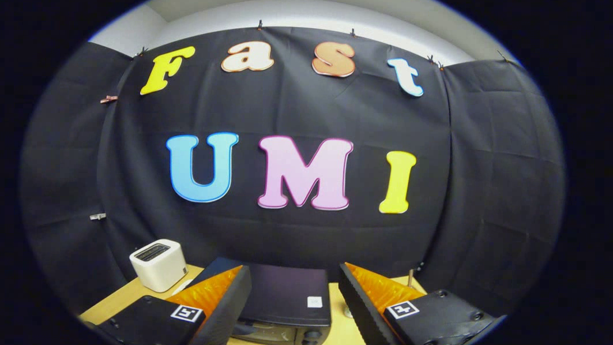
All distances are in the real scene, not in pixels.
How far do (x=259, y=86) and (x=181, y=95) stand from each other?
39.7cm

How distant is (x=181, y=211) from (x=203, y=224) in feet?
0.42

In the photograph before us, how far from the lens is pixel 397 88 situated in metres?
0.83

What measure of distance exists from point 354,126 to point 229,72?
0.66 meters

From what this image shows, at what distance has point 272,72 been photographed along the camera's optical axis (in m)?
0.76

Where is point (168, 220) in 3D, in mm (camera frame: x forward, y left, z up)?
(708, 670, -251)

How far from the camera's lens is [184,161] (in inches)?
28.45

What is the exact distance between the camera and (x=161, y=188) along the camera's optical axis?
0.71 meters

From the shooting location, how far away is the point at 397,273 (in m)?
0.84

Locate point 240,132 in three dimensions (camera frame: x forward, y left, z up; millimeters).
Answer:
(752, 274, 200)

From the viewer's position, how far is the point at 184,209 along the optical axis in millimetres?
728

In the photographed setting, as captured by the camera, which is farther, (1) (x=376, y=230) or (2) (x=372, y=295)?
(1) (x=376, y=230)

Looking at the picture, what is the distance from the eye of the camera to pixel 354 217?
0.81 metres

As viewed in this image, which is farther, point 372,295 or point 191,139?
point 191,139

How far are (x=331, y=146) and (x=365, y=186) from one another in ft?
0.81

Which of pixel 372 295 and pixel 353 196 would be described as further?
pixel 353 196

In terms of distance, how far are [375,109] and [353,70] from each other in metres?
0.27

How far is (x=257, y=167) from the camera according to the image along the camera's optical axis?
763 millimetres

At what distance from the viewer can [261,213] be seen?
769 millimetres

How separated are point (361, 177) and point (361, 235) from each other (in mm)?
312

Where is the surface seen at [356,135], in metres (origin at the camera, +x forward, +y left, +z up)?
(0.805, -0.222, 0.189)
